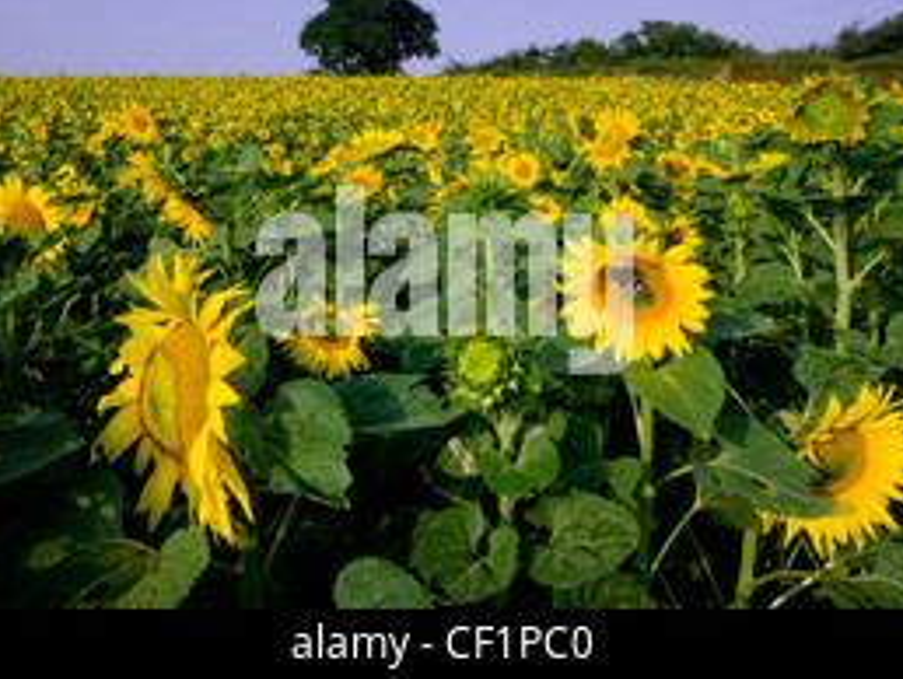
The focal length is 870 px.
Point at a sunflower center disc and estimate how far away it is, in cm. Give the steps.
Pixel: (176, 386)
Edge pixels: (169, 449), (187, 323)
Size in the image = √((187 − 169)² + (449 − 323)²) = 127 px
Real size ≈ 10.9 cm
Depth = focal length × real size / size in the image = 870 × 10.9 / 127 = 74.7 cm
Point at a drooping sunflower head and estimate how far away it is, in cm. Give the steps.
Pixel: (180, 397)
Edge pixels: (162, 257), (194, 523)
Size in the image = √((194 − 162)² + (523 − 257)²) = 268 px
Real size ≈ 23.1 cm
Depth = focal length × real size / size in the image = 870 × 23.1 / 268 = 75.0 cm
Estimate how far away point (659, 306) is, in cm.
93.5
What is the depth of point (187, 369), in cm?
75.1
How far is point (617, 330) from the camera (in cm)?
92.0
